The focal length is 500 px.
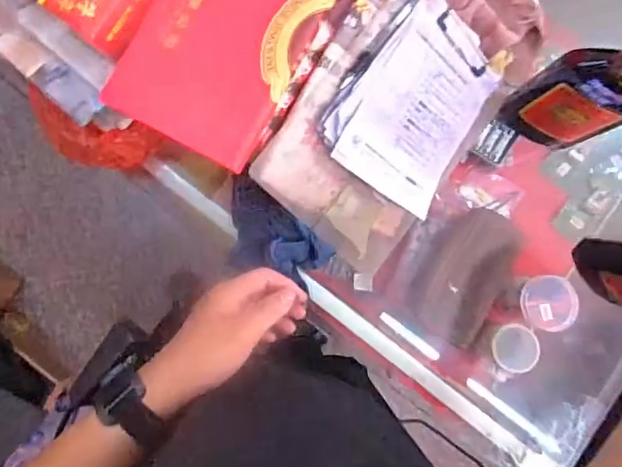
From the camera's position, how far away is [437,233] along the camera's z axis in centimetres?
86.9

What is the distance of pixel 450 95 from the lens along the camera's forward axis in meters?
0.605

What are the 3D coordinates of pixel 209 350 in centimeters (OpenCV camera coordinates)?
(-7.8, 8.8, 38.8)

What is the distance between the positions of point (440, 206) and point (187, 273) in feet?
2.677

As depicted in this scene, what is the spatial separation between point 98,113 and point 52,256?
38.55 inches

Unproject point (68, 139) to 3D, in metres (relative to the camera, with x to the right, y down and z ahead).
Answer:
(-0.288, -0.112, 0.570)

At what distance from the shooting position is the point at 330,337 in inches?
25.65

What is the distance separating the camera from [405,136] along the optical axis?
59.3 cm

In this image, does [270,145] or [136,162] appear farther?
[136,162]

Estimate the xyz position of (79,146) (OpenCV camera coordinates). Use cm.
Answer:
(-27.6, -10.4, 57.2)

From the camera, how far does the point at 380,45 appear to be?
0.546 metres

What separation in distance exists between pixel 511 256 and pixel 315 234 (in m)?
0.425

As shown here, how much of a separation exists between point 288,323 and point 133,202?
1.071m

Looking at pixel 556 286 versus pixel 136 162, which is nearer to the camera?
pixel 136 162

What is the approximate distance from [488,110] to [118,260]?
1112 millimetres

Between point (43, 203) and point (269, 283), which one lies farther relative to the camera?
point (43, 203)

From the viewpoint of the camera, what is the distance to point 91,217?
4.535 feet

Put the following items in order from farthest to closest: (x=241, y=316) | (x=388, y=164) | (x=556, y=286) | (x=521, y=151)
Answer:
(x=521, y=151) → (x=556, y=286) → (x=388, y=164) → (x=241, y=316)

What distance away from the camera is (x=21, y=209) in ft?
4.421

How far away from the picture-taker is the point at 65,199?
1.362 metres

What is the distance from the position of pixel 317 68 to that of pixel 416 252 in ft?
1.436

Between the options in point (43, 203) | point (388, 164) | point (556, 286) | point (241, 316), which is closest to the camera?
point (241, 316)

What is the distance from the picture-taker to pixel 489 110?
2.151ft
